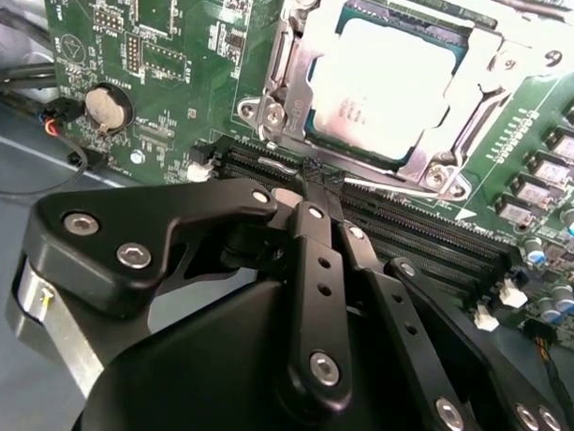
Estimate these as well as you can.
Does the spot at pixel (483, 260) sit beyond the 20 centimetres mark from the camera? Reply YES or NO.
NO

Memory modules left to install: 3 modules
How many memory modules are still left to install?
There are 3 modules left to install.

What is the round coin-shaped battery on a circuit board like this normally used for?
Keeping the clock and settings powered

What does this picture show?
A black robotic gripper with metal screws is positioned over the memory slots of a green computer motherboard, near a processor in its socket.

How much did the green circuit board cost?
Can't tell from the photo

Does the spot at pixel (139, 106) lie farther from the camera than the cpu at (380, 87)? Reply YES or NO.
YES

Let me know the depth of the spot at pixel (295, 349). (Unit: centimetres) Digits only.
6.3

